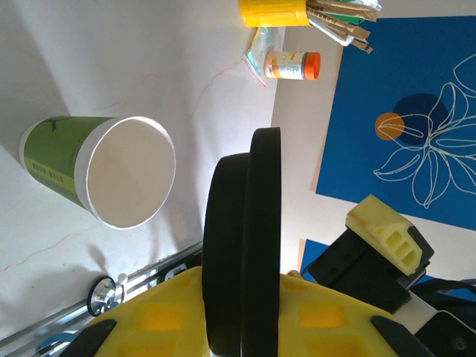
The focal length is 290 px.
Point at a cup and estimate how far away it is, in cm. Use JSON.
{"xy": [111, 165], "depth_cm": 28.1}
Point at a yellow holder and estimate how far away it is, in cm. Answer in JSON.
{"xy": [258, 13], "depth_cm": 48.5}
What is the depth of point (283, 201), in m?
0.788
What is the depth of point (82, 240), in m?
0.321
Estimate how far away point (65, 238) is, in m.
0.301
